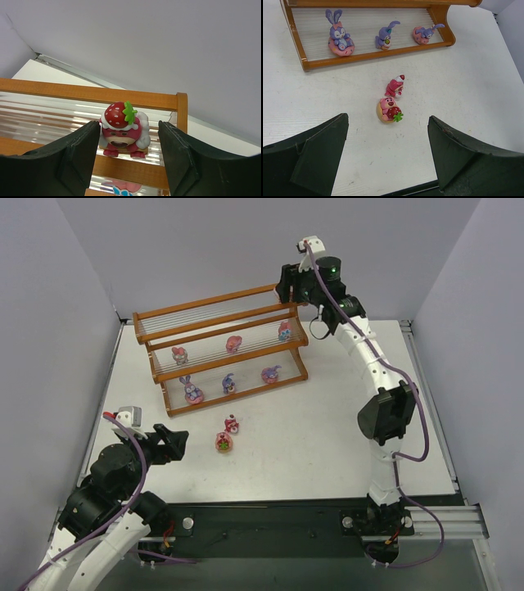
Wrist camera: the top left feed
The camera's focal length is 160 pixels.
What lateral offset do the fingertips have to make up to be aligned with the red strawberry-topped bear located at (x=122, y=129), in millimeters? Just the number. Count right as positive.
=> -3
